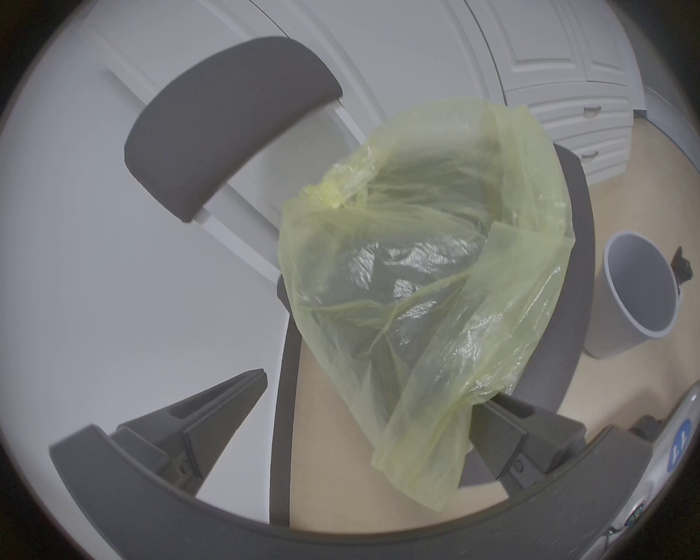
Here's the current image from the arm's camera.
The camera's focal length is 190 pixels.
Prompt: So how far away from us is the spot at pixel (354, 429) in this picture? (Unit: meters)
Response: 0.496 meters

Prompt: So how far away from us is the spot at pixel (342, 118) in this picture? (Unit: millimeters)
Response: 316 millimeters

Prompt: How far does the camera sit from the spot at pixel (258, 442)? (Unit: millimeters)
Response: 472 millimeters

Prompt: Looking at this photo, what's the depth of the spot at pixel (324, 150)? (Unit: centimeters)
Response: 43.0 centimeters

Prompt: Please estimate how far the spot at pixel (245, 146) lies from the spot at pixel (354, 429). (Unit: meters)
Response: 0.743 meters

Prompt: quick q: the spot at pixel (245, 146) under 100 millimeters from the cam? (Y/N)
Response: N

